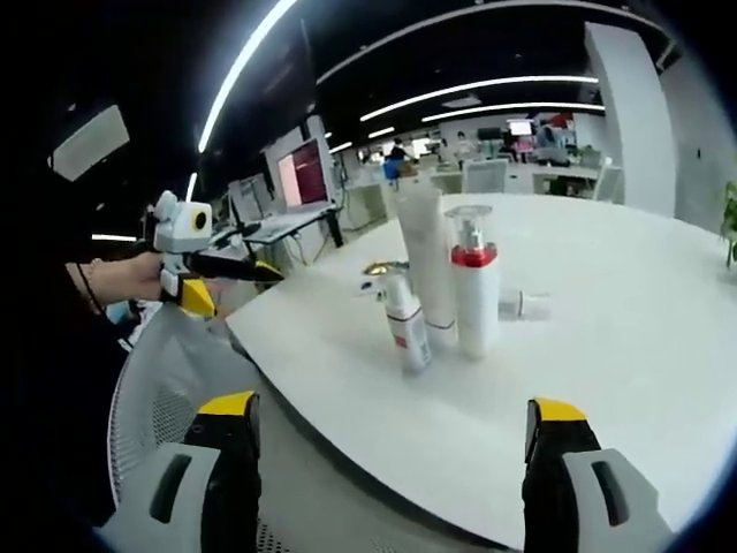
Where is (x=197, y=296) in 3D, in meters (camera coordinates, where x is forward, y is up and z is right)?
(0.171, -0.008, -0.167)

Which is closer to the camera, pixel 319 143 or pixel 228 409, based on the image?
pixel 228 409

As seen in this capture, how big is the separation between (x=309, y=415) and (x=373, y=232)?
69.5cm

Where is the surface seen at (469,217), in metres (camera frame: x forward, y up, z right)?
(0.195, 0.061, 0.074)

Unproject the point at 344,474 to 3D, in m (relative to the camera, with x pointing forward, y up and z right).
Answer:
(0.182, -0.179, -0.037)

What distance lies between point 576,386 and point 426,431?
0.165 meters

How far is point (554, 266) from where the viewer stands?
38.0 centimetres

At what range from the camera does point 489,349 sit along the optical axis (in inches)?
10.27

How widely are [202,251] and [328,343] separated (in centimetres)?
23.0

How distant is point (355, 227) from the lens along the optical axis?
4.004 meters

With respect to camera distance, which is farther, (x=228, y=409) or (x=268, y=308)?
(x=268, y=308)

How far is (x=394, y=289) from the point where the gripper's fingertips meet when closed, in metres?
0.108

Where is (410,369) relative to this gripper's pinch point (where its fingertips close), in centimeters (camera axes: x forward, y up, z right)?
(14.0, -3.8, 1.9)

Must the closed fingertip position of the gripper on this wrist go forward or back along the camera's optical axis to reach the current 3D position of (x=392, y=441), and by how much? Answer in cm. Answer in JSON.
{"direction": "forward", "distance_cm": 6.8}

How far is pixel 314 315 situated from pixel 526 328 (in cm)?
35.3

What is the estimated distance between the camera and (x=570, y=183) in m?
2.240

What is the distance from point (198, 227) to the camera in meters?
0.237

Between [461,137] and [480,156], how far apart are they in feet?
2.165

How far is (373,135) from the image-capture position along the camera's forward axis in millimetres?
5039

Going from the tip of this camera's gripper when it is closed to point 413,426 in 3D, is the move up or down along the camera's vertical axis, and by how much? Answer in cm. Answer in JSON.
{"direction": "down", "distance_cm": 7.8}

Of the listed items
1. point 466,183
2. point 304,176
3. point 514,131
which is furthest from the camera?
point 514,131

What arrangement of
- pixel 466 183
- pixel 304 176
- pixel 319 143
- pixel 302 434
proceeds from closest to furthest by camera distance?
1. pixel 302 434
2. pixel 319 143
3. pixel 304 176
4. pixel 466 183

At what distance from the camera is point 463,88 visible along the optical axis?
11.840 ft

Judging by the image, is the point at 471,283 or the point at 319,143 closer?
the point at 471,283

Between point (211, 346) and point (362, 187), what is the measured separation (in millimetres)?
3743

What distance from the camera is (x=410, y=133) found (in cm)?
499.2

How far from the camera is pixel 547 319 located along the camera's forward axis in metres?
0.276
